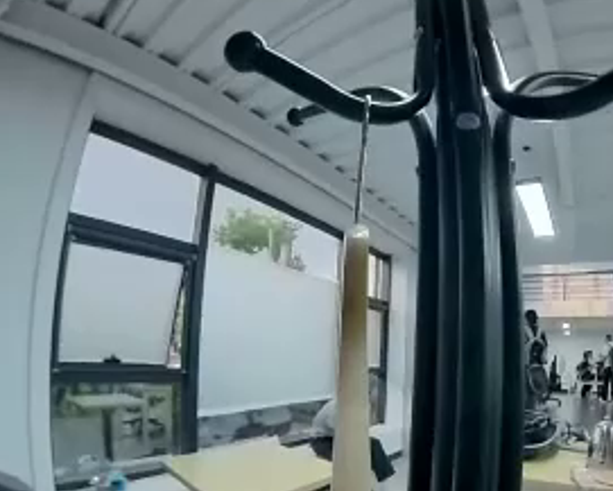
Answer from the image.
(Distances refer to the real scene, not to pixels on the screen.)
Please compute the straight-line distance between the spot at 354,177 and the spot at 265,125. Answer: approx. 0.92m
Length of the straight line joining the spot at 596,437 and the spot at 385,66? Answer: approx. 2.21m
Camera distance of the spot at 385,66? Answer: approx. 1.90m
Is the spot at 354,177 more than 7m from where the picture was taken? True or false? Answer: false
